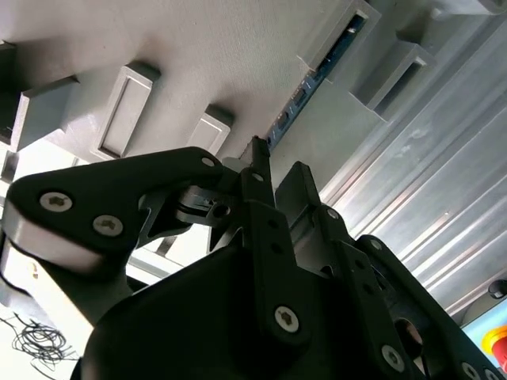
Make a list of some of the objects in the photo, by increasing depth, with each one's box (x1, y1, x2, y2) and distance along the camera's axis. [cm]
- gray rectangular block: [354, 40, 435, 116]; 14.7 cm
- gray rectangular block: [298, 0, 381, 82]; 15.0 cm
- gray rectangular block: [8, 78, 78, 152]; 15.7 cm
- blue metal strip: [266, 14, 366, 151]; 15.8 cm
- gray rectangular block: [92, 63, 160, 159]; 16.8 cm
- black wire bundle: [0, 314, 78, 380]; 150.2 cm

